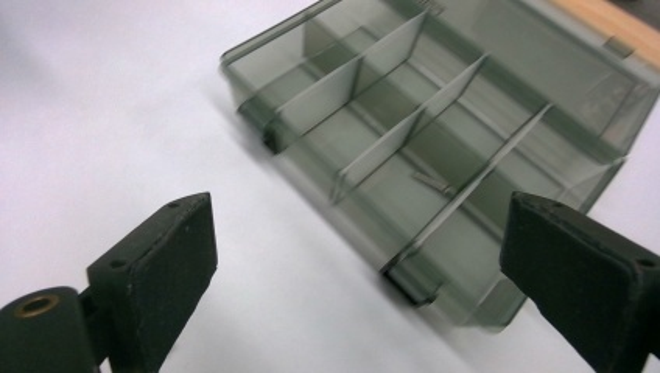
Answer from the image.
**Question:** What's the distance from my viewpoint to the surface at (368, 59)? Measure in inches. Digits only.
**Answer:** 8.1

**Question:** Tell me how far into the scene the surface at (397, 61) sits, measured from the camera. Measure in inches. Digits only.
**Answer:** 9.5

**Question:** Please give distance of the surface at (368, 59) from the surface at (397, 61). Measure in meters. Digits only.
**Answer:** 0.046

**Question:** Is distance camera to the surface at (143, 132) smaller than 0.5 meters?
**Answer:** yes

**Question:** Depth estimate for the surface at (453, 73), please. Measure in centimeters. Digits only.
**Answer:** 24.6

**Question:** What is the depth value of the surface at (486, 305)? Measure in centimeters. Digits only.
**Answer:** 17.1

